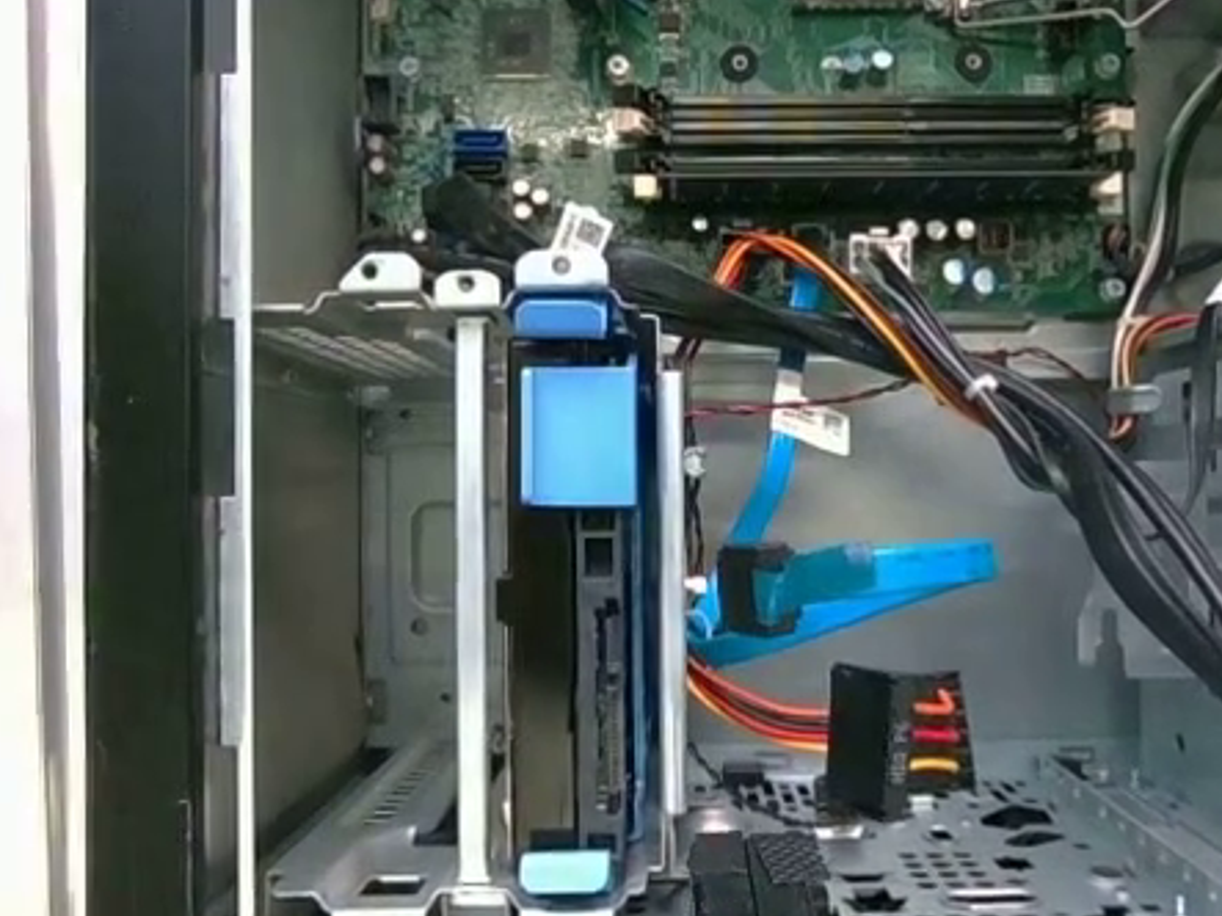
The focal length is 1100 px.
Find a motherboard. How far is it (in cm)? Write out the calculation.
Pixel: (679, 15)
Endpoints: (365, 52), (1129, 52)
Apparent span = 1129 - 365 = 764 px
Actual span ≈ 24.4 cm
Depth = focal length * actual span / apparent span = 1100 * 24.4 / 764 = 35.1 cm
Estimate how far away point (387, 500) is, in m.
0.36
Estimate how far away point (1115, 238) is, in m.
0.34
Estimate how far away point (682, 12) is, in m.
0.35
